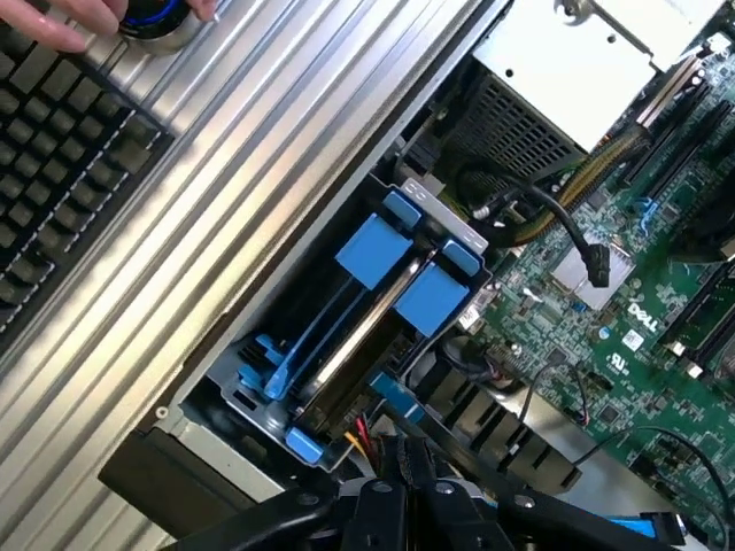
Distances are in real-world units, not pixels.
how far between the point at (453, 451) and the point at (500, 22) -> 17.5 centimeters
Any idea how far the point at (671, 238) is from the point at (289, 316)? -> 28.5 centimeters
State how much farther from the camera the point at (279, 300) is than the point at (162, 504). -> 6.1 centimeters
